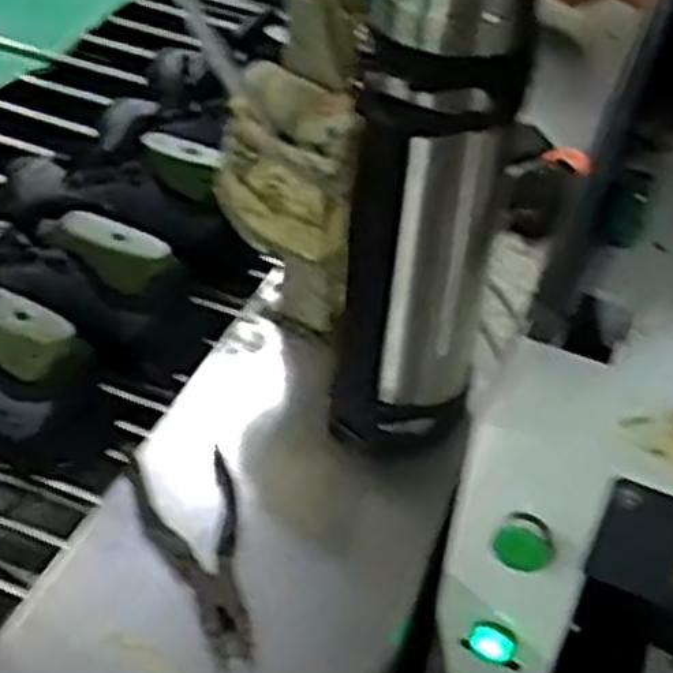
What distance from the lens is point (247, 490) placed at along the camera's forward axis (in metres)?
0.810

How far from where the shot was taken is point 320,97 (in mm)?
767

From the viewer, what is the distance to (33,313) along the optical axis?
79.4 centimetres

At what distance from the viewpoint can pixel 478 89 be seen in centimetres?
63.2

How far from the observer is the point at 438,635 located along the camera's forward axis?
821mm

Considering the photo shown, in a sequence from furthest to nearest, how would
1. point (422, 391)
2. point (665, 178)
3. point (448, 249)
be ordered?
point (665, 178) > point (422, 391) > point (448, 249)

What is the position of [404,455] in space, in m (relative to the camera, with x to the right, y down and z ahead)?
(0.058, 0.100, 0.854)

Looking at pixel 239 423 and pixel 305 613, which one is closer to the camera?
pixel 305 613

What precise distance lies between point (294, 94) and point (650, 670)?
661mm

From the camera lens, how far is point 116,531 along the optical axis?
2.518 ft

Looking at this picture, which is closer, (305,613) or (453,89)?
(453,89)

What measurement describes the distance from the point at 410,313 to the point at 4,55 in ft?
3.123

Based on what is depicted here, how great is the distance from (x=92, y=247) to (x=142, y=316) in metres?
0.073

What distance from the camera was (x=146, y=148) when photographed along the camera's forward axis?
3.295ft

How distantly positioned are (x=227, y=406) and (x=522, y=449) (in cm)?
31.3

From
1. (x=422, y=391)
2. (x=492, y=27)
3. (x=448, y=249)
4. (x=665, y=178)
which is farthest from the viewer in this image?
(x=665, y=178)

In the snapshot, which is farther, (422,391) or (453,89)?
(422,391)

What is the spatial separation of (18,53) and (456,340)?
3.071 ft

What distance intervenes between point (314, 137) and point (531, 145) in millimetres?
521

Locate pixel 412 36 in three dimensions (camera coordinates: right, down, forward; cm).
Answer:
(4.8, -18.8, 62.4)

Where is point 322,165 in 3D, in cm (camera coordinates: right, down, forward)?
(-1.1, -13.2, 77.8)

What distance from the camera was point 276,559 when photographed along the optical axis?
76.4 cm

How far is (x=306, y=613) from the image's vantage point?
0.744m
